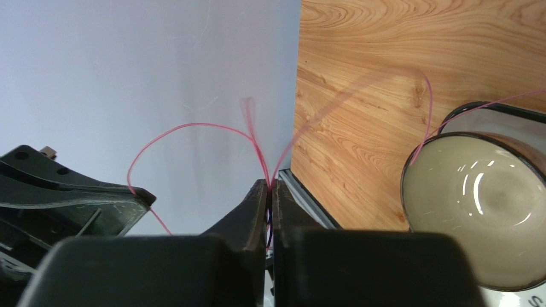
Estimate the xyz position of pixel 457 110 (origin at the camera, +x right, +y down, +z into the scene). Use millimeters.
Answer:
(187, -42, 271)

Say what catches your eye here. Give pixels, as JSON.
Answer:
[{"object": "pink cable", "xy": [198, 124]}]

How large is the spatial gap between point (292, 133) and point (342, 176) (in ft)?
0.862

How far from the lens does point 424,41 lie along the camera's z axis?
1.028ft

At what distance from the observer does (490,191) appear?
258 millimetres

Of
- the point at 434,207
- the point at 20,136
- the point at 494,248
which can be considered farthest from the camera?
the point at 20,136

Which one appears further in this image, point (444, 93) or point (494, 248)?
point (444, 93)

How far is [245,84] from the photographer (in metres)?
0.634

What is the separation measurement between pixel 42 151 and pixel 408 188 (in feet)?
1.138

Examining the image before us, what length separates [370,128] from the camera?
1.368ft

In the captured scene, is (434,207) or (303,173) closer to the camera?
(434,207)

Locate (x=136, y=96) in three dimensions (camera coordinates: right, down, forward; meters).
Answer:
(-0.276, -0.116, 0.569)

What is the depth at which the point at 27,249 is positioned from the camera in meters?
0.194

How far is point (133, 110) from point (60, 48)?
0.159 meters

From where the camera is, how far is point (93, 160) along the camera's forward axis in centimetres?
59.8

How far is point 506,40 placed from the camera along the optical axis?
24.0 cm

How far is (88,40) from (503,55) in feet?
2.000

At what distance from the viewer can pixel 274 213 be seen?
94 millimetres
